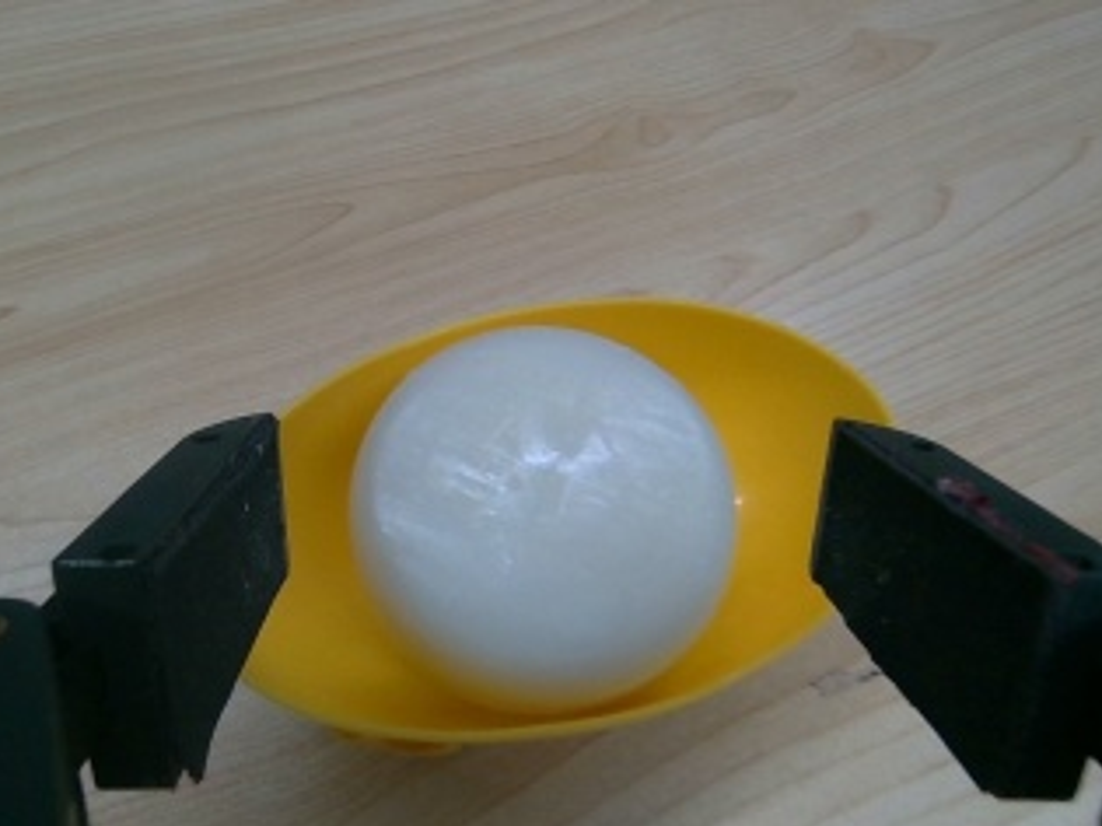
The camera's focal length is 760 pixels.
For my lab report, what is the width of the white ball? Answer in centimeters. Answer in JSON.
=> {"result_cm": 6.1}
The bowl is how far from the camera? Answer in centimeters. Answer in JSON.
=> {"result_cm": 15.4}
